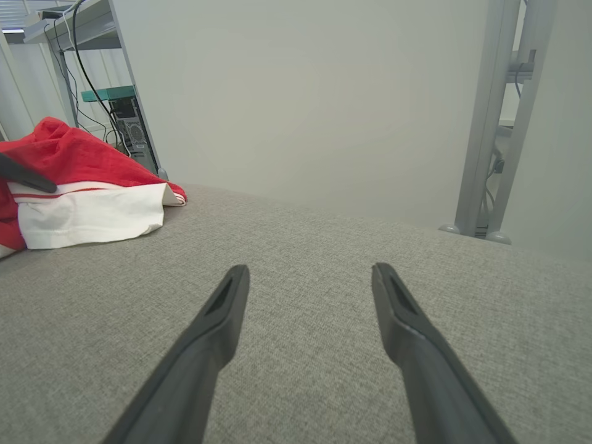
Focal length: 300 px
What's the difference between how far point (206, 74) is and how far point (540, 282) is from the camera?
1. 58 centimeters 2. 84 centimeters
1
Find the distance between the metal frame post at pixel (492, 123) and the camera.
1. 43 centimeters 2. 202 centimeters 3. 94 centimeters 4. 435 centimeters
1
depth from camera for the computer tower at pixel (131, 129)
1. 309 centimeters 2. 147 centimeters 3. 649 centimeters 4. 1362 centimeters
2
For this image, determine the depth of point (528, 150).
1. 42 centimeters 2. 59 centimeters
1
Distance to point (139, 192) exceeds distance to point (269, 261) by how much?
1. 6 centimeters 2. 4 centimeters 3. 9 centimeters
3
What's the depth of point (565, 162) in this frame?
1. 80 centimeters 2. 19 centimeters 3. 10 centimeters 4. 39 centimeters
4
